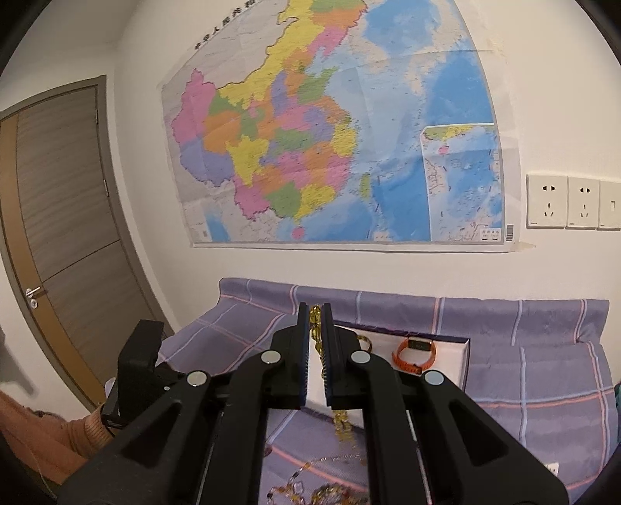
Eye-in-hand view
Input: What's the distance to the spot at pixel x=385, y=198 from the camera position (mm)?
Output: 392
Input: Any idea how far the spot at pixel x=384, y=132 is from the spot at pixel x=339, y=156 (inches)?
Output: 3.7
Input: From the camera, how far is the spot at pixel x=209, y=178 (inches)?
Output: 24.5
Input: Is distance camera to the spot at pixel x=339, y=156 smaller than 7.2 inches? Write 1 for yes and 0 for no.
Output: 0
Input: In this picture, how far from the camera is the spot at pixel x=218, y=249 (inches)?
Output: 28.9
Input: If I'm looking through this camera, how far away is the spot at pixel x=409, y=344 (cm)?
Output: 35.5
